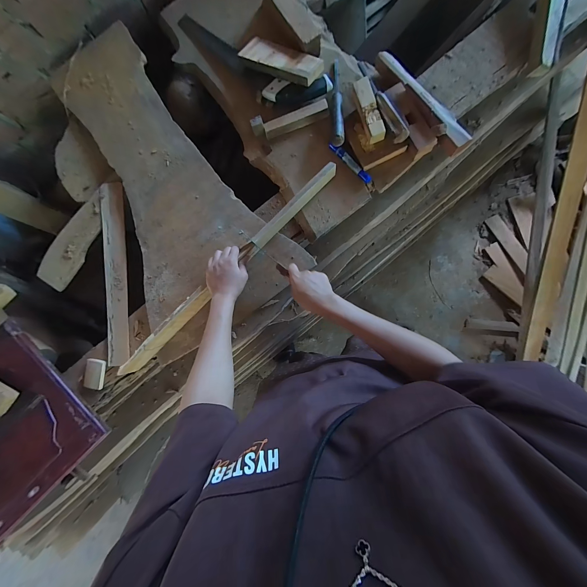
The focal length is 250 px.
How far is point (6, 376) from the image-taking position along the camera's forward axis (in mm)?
632

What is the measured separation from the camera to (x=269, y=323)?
0.776 metres

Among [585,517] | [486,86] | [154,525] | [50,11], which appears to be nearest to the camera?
[585,517]

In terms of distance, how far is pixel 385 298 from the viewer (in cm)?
138.8

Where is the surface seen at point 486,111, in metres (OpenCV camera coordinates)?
(0.527, -0.498, 0.685)

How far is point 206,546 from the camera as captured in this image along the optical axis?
0.174m

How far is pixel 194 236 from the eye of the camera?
643mm

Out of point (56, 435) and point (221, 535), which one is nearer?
point (221, 535)

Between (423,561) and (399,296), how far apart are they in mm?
1341

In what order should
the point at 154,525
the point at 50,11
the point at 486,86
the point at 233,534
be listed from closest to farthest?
the point at 233,534, the point at 154,525, the point at 486,86, the point at 50,11

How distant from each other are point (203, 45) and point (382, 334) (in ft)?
2.992

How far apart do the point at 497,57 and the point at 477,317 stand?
3.673ft

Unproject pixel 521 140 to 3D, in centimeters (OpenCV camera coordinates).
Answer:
(85.4, -57.3, 94.1)

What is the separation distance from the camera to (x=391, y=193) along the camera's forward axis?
711 millimetres

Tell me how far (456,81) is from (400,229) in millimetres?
410

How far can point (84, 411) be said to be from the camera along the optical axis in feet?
2.097

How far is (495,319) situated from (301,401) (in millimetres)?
1454

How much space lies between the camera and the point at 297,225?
62.9 centimetres

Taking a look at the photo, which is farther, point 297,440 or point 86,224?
point 86,224

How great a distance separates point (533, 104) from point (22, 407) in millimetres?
1722

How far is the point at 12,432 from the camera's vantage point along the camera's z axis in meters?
0.626

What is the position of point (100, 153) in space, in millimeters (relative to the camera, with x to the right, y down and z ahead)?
(-539, -390, 699)

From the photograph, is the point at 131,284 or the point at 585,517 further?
the point at 131,284
